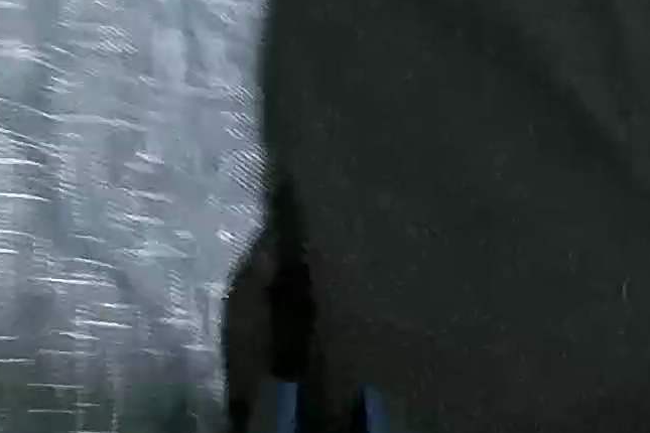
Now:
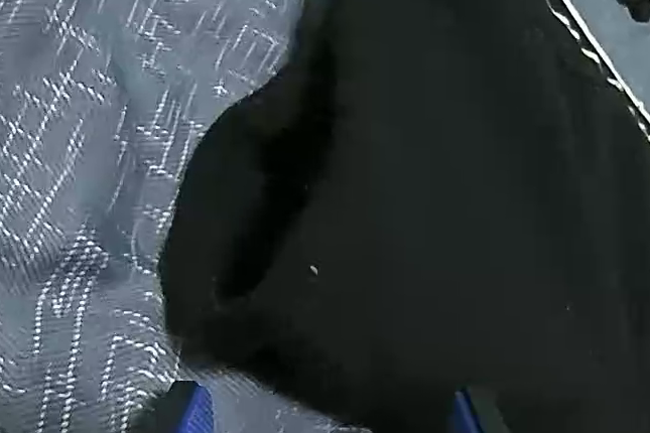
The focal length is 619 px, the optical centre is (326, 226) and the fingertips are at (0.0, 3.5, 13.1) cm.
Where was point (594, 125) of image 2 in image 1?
[621, 24]
